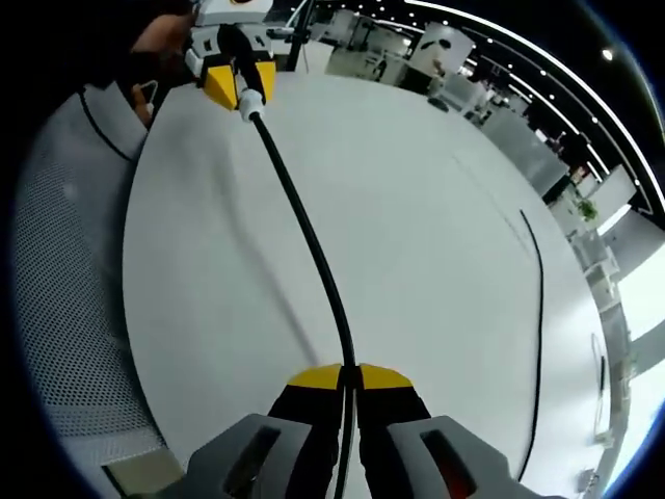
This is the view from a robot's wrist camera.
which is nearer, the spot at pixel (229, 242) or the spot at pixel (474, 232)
spot at pixel (229, 242)
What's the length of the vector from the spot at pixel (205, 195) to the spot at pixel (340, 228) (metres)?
0.141
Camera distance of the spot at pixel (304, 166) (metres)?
0.241
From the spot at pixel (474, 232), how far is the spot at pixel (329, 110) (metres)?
0.333
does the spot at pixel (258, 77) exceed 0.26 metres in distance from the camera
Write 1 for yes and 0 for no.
0
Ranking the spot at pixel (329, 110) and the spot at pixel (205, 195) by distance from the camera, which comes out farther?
spot at pixel (329, 110)
